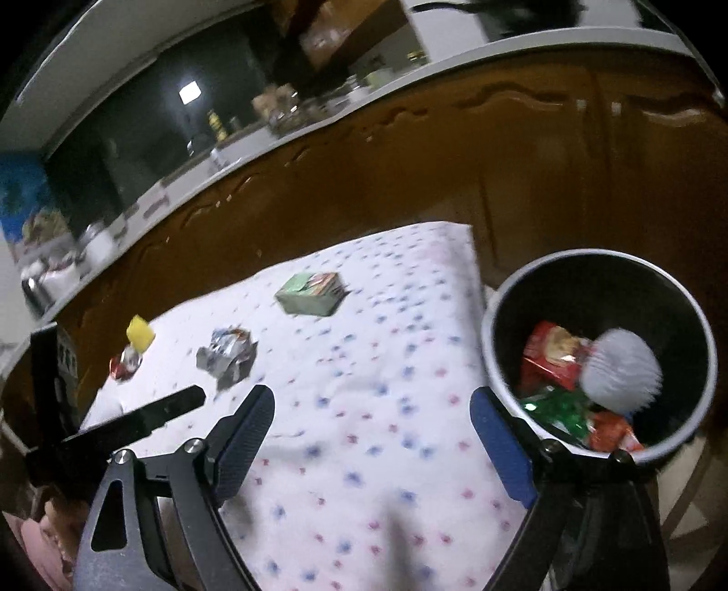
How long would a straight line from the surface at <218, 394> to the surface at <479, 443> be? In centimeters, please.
28.3
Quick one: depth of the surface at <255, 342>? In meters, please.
0.343
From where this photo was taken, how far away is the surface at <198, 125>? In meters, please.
1.410
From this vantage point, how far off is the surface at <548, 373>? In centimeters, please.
20.7
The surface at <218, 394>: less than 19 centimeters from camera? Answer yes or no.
No
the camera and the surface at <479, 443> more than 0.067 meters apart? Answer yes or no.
Yes
